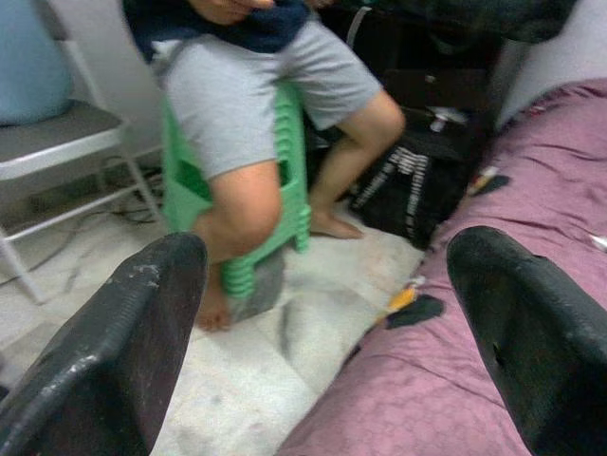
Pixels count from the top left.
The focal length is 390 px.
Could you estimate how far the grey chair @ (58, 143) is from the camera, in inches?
That's 36.1 in.
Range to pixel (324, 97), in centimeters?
90.6 cm from the camera.
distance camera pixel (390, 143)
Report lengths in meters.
About 1.011 m from the camera.
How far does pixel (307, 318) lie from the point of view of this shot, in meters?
About 1.049 m from the camera.
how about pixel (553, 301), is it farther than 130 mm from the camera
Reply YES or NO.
NO
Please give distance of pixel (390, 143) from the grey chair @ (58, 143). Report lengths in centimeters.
It comes to 81.7 cm.
